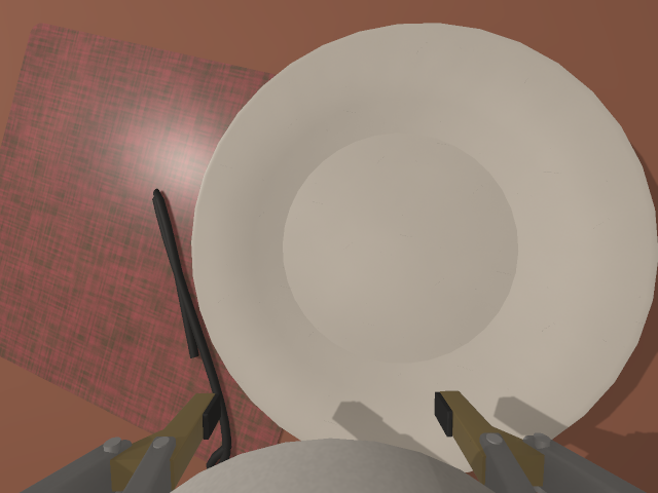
what is distance of the plate seen at (424, 240) to the camera
Somewhere near 7.2 inches.

Depth of the spot at pixel (103, 92) minus depth of the spot at pixel (316, 382)?
1.9 inches more distance.

How much distance lies between the plate seen at (424, 240) and the spot at pixel (20, 377), point to point?
It comes to 12.7 inches.

What is the distance between the spot at pixel (316, 382) and the spot at pixel (103, 92), measured point to point?
Roughly 10.0 inches in a straight line.

i need the depth for the spot at pixel (520, 331)
Close to 6.6 inches.

Which of these two is further from the camera: the spot at pixel (330, 300), the spot at pixel (20, 377)?
The spot at pixel (20, 377) is deeper.

How far is the spot at pixel (486, 383) from me, looking through this camera?
Close to 6.6 inches.

